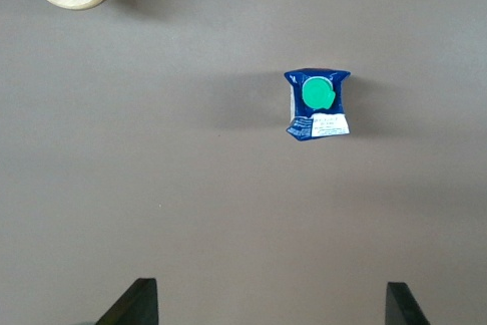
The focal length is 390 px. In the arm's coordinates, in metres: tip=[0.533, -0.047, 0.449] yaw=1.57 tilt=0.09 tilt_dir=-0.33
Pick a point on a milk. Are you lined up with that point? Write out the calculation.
Milk: pixel (317, 105)
Spot straight below the gripper: (298, 146)
Gap right in the picture ≈ 0.026 m
Gap up in the picture ≈ 0.071 m
Picture right, in the arm's axes = (cos(yaw), sin(yaw)) = (cos(1.57), sin(1.57)) = (0.001, 1.000)
Picture up, in the arm's axes = (-sin(yaw), cos(yaw)) = (-1.000, 0.001)
Move = gap right * picture right + gap up * picture up = 0.026 * (0.001, 1.000) + 0.071 * (-1.000, 0.001) = (-0.071, 0.026) m
Target = tip + move = (0.533, -0.047) + (-0.071, 0.026) = (0.462, -0.021) m
Distance to move = sqrt((-0.071)^2 + 0.026^2) = 0.076 m
Lined up (within 0.02 m)? 0.076 >= 0.02, so no
